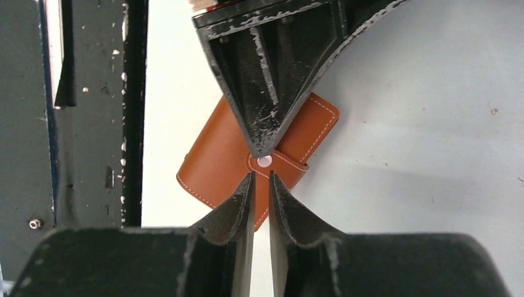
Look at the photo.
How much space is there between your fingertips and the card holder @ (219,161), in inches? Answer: 1.6 inches
